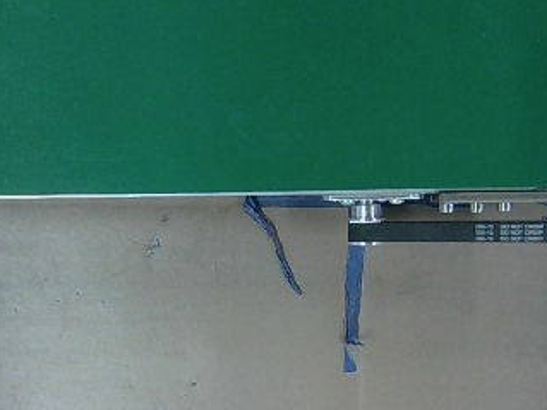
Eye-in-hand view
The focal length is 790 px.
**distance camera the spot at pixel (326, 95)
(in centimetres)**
about 39.0 centimetres

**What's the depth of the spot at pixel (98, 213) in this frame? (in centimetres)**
about 46.4 centimetres

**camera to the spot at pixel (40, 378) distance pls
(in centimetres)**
about 46.7 centimetres

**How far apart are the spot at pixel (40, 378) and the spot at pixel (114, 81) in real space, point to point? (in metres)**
about 0.189 metres

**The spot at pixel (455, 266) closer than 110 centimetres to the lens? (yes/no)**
yes

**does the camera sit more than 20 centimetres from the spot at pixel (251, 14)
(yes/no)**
yes

